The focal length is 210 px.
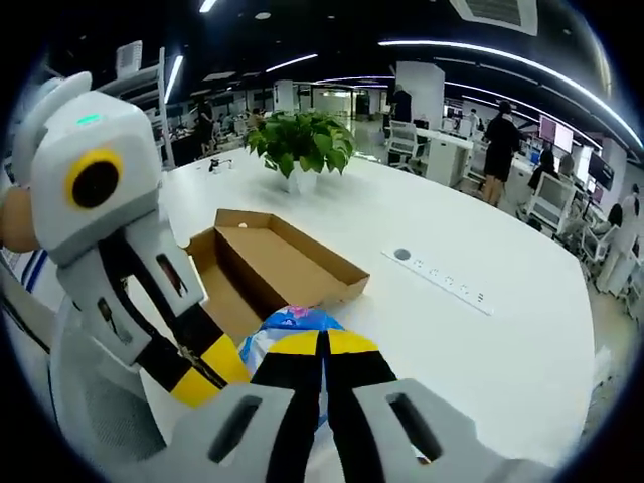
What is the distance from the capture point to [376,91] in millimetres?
4784

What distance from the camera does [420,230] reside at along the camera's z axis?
544 mm

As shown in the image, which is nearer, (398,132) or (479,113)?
(398,132)

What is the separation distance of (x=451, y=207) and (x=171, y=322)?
0.806 m

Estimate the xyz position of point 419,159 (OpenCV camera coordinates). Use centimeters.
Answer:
(149.8, -122.2, 290.1)

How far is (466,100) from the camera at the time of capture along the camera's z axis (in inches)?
146.57

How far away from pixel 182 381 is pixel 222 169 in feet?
3.997

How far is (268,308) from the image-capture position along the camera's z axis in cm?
32.3

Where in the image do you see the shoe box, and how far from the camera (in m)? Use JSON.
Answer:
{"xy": [277, 264], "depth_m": 0.362}

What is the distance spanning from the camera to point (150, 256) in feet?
0.276

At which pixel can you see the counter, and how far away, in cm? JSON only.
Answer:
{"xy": [472, 342], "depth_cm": 26.6}

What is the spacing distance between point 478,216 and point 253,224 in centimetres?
74.1

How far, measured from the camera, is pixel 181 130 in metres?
4.212

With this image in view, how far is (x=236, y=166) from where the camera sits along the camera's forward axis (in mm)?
1118

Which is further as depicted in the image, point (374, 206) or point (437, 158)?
point (437, 158)

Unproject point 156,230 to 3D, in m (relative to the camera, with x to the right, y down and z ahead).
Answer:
(-0.093, -0.004, 0.091)

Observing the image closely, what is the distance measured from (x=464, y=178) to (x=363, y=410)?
3457mm

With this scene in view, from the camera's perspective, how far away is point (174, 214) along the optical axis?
2.189ft

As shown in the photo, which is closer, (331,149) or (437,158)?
(331,149)
